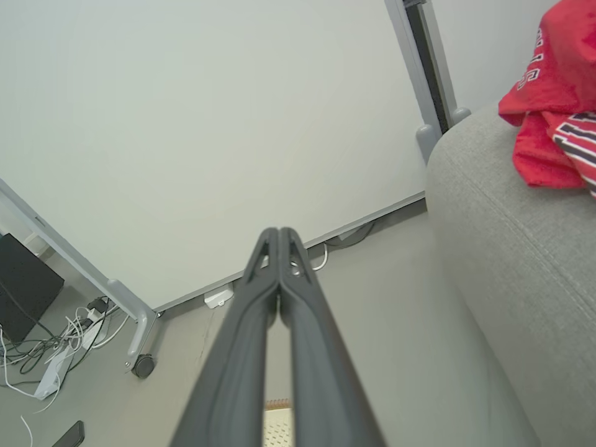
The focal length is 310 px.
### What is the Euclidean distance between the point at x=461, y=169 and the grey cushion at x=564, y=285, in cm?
roughly 18.6 centimeters

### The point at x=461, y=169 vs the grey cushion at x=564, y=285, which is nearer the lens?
the grey cushion at x=564, y=285

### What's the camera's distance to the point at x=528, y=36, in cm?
roughly 60.3 centimeters

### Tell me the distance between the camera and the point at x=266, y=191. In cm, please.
roughly 76.3 centimeters

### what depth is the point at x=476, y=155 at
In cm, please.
roughly 35.8 centimeters

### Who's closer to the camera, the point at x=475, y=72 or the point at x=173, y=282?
the point at x=475, y=72

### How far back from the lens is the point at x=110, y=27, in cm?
roughly 55.0 centimeters

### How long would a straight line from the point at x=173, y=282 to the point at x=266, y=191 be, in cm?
roughly 43.1 centimeters

